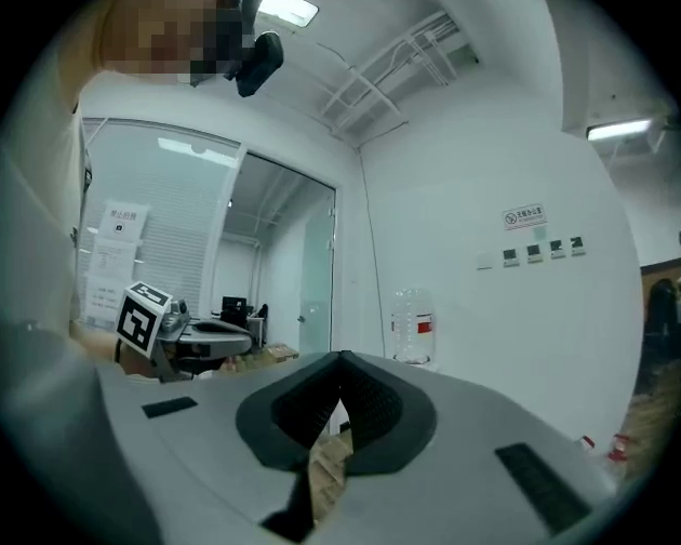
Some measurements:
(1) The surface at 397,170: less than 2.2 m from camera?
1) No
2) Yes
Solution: 2
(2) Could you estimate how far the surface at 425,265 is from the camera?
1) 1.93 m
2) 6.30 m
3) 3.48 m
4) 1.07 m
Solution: 4
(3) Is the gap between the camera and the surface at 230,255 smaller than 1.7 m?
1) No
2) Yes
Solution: 1
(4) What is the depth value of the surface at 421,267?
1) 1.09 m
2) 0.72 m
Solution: 1
